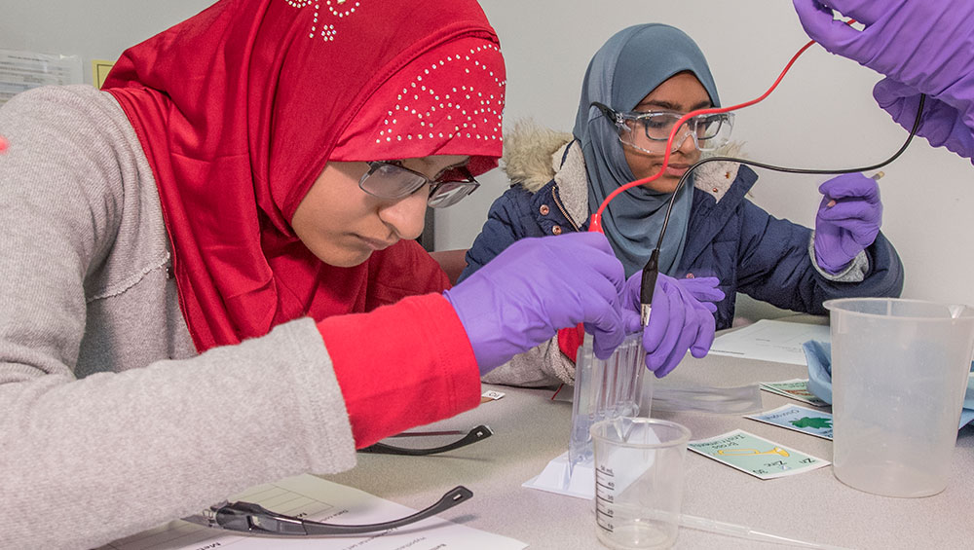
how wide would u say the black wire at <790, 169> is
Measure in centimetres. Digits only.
0.3
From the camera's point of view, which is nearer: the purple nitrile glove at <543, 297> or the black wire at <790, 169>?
purple nitrile glove
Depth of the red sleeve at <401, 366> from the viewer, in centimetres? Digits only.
62.2
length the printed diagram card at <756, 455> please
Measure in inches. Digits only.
4.3
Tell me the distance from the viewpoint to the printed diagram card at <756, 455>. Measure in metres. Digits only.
0.781
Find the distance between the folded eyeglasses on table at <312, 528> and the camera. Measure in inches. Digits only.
25.1
